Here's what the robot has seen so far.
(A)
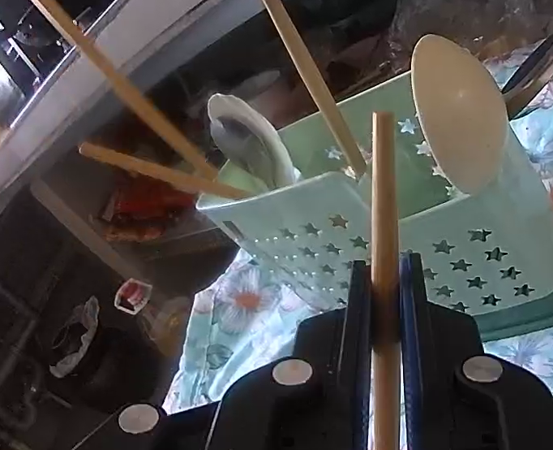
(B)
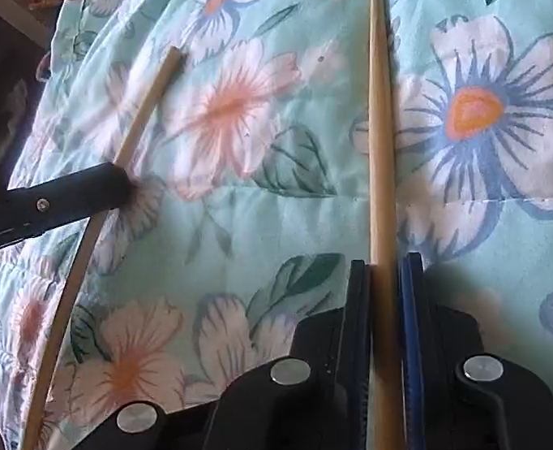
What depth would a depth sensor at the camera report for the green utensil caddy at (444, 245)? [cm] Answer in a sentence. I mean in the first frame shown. The green utensil caddy at (444, 245) appears at a camera distance of 21.9 cm.
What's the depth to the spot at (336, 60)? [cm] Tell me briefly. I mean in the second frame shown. The depth of the spot at (336, 60) is 15.7 cm.
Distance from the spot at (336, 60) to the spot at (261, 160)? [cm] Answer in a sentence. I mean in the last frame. The vector from the spot at (261, 160) to the spot at (336, 60) has a length of 4.1 cm.
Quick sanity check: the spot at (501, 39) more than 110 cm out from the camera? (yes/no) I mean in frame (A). no
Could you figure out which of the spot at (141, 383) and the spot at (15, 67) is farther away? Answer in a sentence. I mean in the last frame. Measured from the camera, the farther of the spot at (141, 383) and the spot at (15, 67) is the spot at (15, 67).
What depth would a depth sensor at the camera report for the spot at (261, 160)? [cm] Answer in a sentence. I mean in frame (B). Relative to the camera, the spot at (261, 160) sits at a depth of 16.4 cm.
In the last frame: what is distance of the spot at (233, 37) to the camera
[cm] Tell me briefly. The spot at (233, 37) is at a depth of 20.1 cm.
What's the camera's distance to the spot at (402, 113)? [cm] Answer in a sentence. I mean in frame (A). Looking through the camera, the spot at (402, 113) is about 24.4 cm away.
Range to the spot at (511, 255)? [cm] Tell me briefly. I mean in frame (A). The spot at (511, 255) is at a depth of 20.9 cm.
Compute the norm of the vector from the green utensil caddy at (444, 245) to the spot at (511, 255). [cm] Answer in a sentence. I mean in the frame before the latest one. The vector from the green utensil caddy at (444, 245) to the spot at (511, 255) has a length of 3.2 cm.
